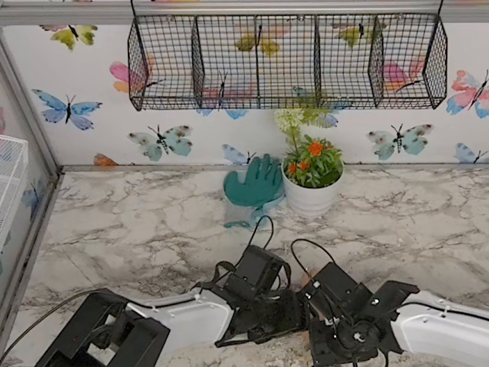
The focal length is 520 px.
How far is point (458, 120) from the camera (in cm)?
116.9
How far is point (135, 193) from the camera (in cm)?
119.4
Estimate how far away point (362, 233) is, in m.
1.117
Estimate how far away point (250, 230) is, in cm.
111.5
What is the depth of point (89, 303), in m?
0.534
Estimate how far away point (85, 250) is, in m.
1.093
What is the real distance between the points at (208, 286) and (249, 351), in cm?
25.5
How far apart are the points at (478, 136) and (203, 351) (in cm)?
77.1
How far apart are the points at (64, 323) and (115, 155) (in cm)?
44.9
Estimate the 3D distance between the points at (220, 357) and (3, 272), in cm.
50.2
